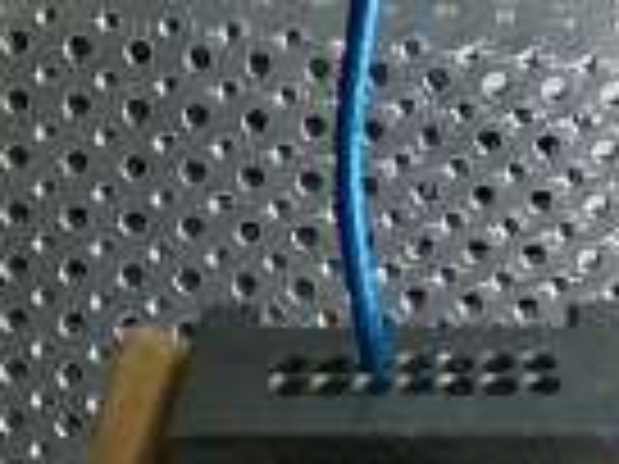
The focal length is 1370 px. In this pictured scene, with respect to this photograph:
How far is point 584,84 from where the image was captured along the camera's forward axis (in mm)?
452

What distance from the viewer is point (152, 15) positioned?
452 mm

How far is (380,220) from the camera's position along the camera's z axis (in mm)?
472

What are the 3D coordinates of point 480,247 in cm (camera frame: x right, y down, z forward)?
(6.0, 0.6, 47.9)

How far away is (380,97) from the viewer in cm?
45.7

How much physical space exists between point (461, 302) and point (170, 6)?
144mm

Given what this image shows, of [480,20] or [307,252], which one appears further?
[307,252]

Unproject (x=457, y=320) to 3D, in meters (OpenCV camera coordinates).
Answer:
(0.052, 0.031, 0.483)

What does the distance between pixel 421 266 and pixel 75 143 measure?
0.126 m

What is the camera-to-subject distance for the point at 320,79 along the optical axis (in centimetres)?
45.9

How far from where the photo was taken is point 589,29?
1.461ft

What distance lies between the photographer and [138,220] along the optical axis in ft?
1.581

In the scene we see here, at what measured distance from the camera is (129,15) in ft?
1.484

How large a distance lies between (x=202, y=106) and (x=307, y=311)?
8.2 cm

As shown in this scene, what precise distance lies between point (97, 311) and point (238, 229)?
0.059 meters
